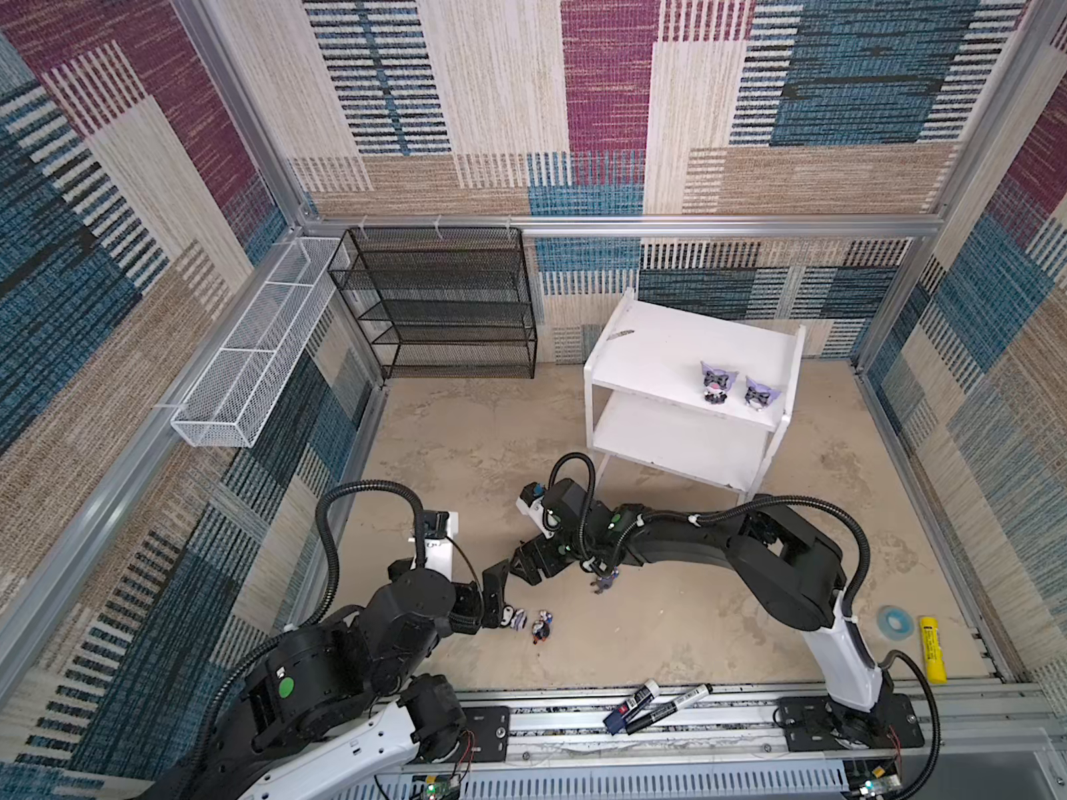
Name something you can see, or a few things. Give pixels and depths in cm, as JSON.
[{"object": "purple hood Kuromi figure", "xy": [757, 396], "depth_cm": 68.0}, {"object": "black wire mesh shelf", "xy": [434, 311], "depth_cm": 114.0}]
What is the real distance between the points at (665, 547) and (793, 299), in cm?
75.2
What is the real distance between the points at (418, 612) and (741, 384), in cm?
48.2
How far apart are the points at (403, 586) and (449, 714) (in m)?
0.297
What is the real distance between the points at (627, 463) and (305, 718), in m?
0.565
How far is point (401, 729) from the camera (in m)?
0.625
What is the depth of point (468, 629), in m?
0.582
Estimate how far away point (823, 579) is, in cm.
53.8
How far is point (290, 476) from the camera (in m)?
0.922
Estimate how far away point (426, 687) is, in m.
0.670
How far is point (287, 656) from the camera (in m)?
0.442
